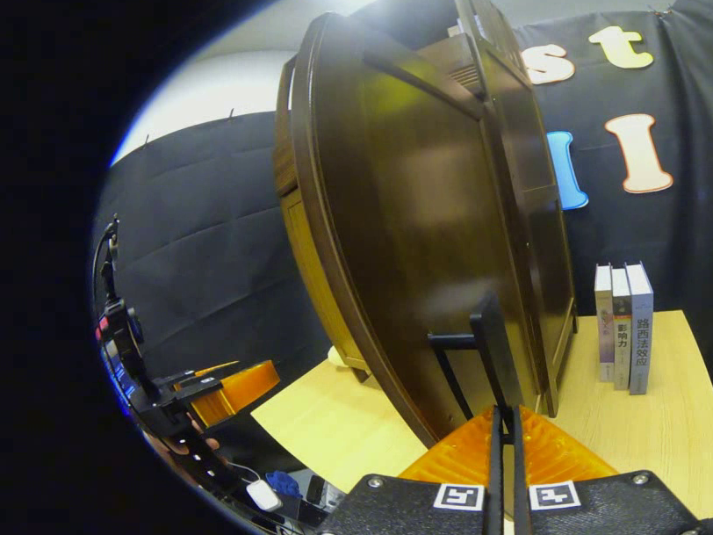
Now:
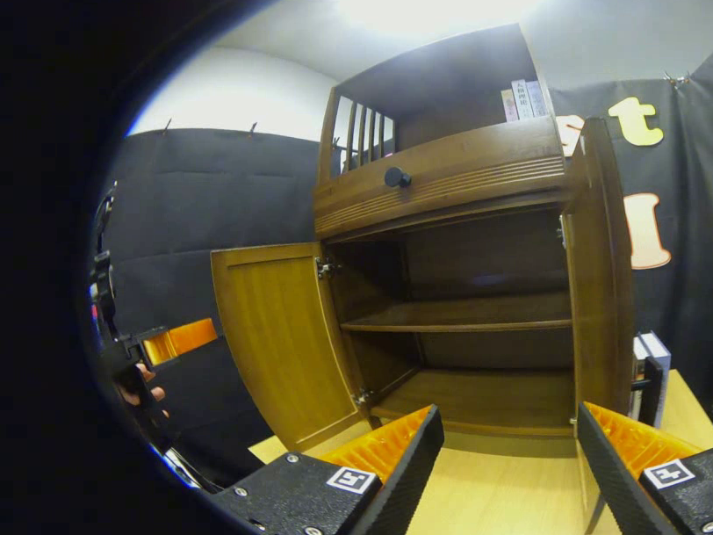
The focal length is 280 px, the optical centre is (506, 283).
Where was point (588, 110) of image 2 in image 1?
[566, 39]
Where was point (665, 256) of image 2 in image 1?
[666, 179]
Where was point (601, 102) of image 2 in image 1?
[579, 31]
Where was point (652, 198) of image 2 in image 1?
[646, 118]
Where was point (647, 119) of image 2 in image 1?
[633, 44]
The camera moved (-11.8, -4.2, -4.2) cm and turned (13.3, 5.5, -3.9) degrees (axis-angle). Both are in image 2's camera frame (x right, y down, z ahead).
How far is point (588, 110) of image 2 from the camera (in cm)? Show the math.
In image 1: (566, 39)
Lens distortion: too large to triangulate
Depth by eye ≈ 93.4 cm
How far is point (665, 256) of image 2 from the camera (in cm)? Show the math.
In image 1: (666, 179)
Lens distortion: too large to triangulate
Depth by eye ≈ 92.4 cm
